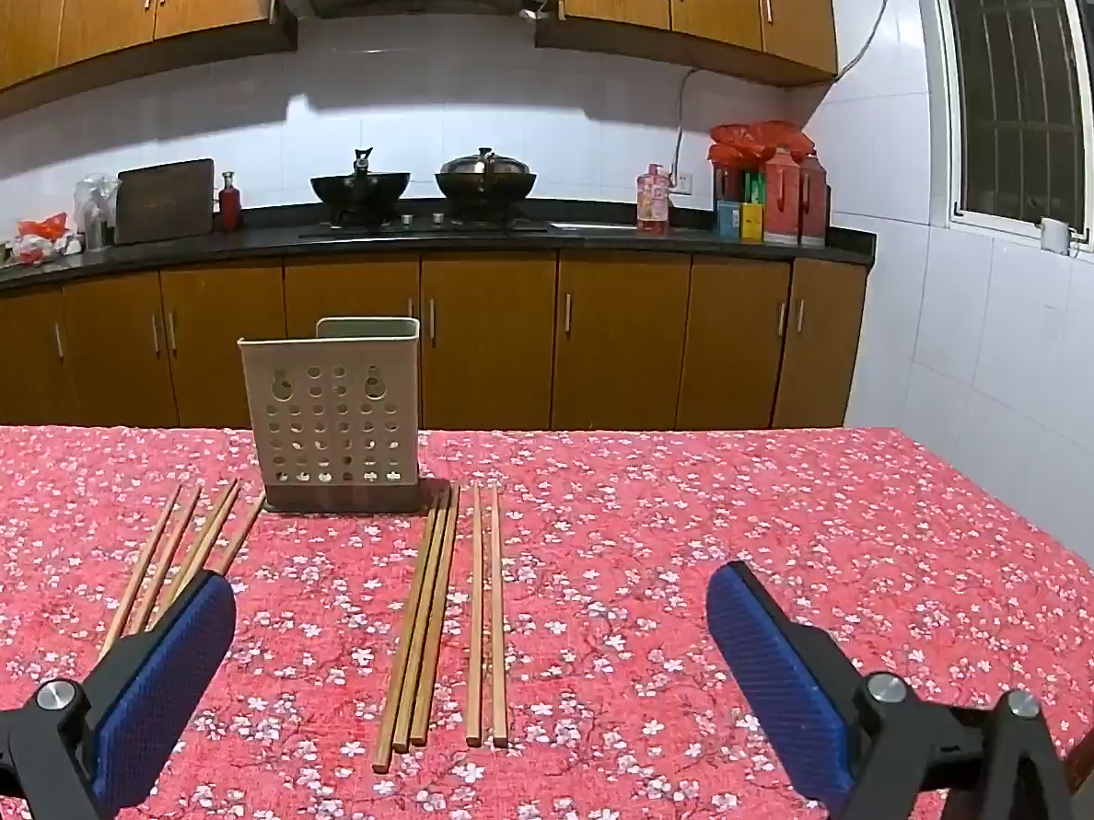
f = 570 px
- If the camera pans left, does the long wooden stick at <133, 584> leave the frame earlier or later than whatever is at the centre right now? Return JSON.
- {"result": "later"}
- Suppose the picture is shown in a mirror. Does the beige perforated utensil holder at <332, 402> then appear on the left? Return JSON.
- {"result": "no"}
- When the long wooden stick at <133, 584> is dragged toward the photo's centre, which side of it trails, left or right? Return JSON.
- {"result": "left"}
